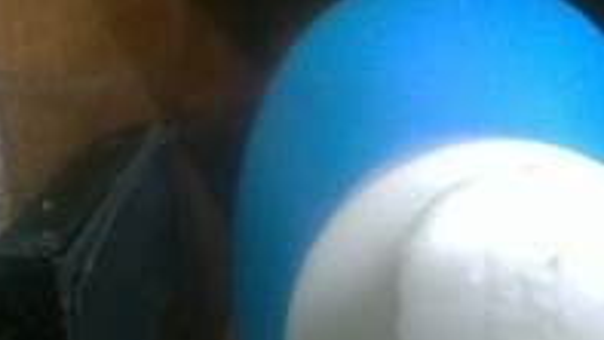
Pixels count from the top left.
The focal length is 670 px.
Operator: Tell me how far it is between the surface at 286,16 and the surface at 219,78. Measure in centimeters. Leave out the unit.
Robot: 6.5
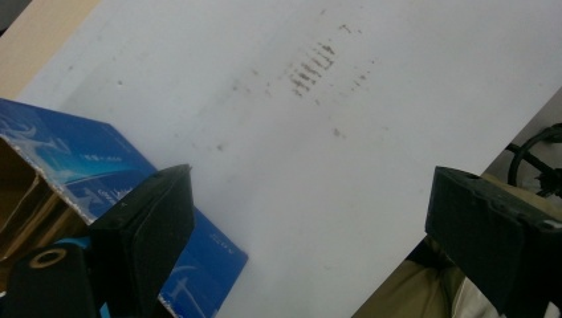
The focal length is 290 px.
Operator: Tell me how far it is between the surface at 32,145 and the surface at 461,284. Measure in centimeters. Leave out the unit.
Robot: 55.3
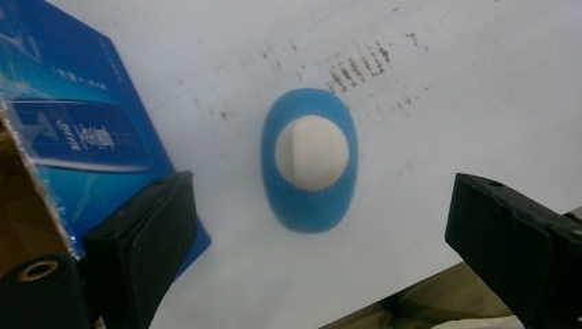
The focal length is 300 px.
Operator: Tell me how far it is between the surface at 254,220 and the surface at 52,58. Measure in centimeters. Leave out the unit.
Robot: 22.0
